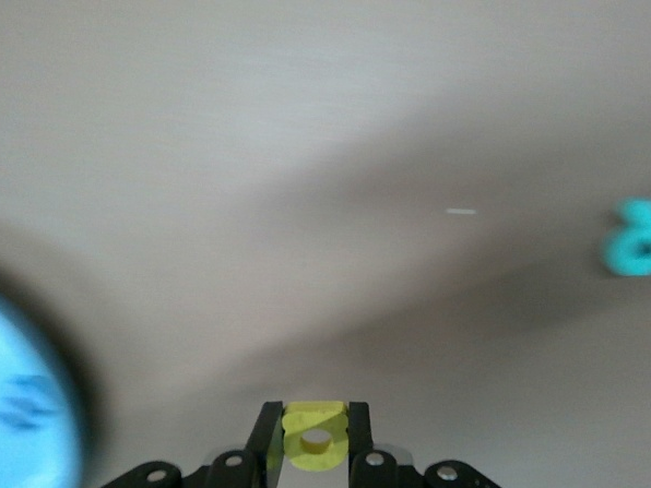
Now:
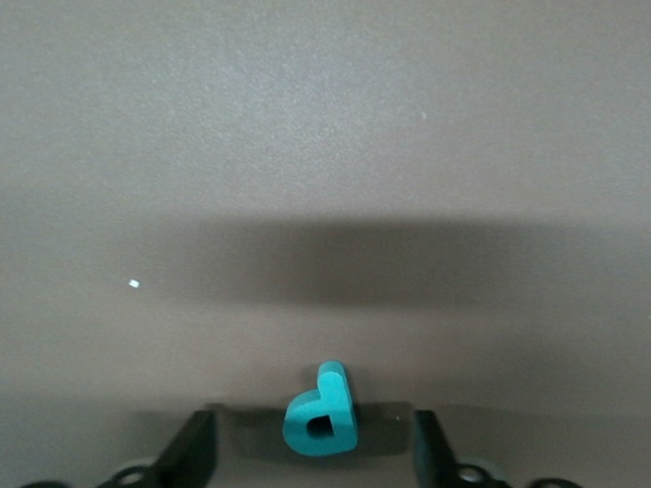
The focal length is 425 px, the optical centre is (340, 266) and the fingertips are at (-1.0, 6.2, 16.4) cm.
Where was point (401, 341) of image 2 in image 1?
out of view
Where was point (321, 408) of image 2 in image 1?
[647, 235]
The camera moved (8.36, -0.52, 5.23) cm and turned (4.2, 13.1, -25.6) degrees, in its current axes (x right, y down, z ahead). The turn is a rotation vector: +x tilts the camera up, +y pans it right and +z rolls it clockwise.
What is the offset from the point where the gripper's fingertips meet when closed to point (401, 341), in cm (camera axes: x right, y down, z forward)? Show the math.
In image 1: out of view, so can't triangulate
Estimated depth ≈ 14.9 cm
Right of the camera = (x − centre x) × depth / focal length = (401 − 340) × 14.9 / 425 = 2.1 cm
Down from the camera = (y − centre y) × depth / focal length = (341 − 266) × 14.9 / 425 = 2.6 cm
Offset = (right, down, depth) − fingertips = (2.1, 2.6, 14.9) − (-1.0, 6.2, 16.4) = (3.1, -3.6, -1.5) cm
Between the fingers? no
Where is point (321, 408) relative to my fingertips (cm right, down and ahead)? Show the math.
In image 1: (647, 235)
Lens distortion: small
Without the rotation = (647, 235) rotated by (-4.2, -13.1, 25.6) degrees = (502, 368)
Parallax in x = 502 − 321 = 181 px
Pixels from centre = 502 − 340 = 162 px
Depth = (focal length × move right − pixels from centre × move ahead) / parallax = (425 × 8.36 − 162 × 5.23) / 181 = (3553 − 847.26) / 181 = 2705.74 / 181 = 14.9 cm
Right of the camera = (x − centre x) × depth / focal length = (321 − 340) × 14.9 / 425 = -0.7 cm
Down from the camera = (y − centre y) × depth / focal length = (408 − 266) × 14.9 / 425 = 5.0 cm
Offset = (right, down, depth) − fingertips = (-0.7, 5.0, 14.9) − (-1.0, 6.2, 16.4) = (0.3, -1.2, -1.5) cm
Between the fingers? maybe
